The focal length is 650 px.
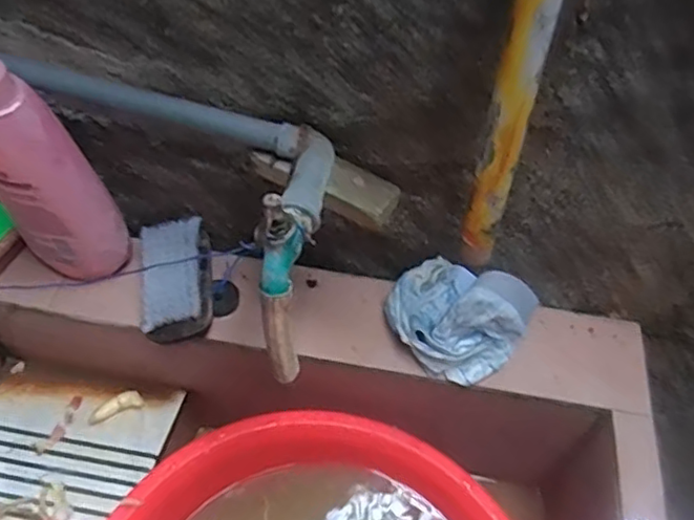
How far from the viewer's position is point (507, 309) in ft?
1.812

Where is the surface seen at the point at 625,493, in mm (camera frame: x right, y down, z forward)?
(228, 191, 532)

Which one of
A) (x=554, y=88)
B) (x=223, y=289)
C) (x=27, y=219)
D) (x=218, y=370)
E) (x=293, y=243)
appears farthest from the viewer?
(x=218, y=370)

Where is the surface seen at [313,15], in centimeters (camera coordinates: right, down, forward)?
(-2.4, -17.6, 46.6)

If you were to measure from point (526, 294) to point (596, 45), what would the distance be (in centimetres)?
22.3

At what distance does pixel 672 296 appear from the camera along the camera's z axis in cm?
62.4

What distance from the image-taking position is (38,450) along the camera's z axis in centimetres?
63.2

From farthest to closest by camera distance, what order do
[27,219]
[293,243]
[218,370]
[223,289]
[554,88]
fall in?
1. [218,370]
2. [223,289]
3. [27,219]
4. [554,88]
5. [293,243]

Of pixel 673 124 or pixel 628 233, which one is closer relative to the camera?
pixel 673 124

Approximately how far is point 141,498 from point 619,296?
1.579 feet

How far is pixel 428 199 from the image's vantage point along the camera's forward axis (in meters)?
0.582

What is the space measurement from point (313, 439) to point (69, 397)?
10.32 inches

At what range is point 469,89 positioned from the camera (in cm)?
48.7

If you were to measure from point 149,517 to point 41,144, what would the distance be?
0.332 metres

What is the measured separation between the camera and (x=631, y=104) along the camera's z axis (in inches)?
19.57

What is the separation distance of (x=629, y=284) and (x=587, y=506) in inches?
8.28

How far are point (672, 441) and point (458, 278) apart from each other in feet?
1.326

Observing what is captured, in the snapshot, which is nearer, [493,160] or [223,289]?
[493,160]

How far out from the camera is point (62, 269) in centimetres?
61.3

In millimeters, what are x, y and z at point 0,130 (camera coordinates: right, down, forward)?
(-250, -94, 470)

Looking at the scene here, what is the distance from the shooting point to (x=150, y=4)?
0.482 m

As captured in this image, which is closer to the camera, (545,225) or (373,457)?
(545,225)

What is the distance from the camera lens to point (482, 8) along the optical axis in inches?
17.17
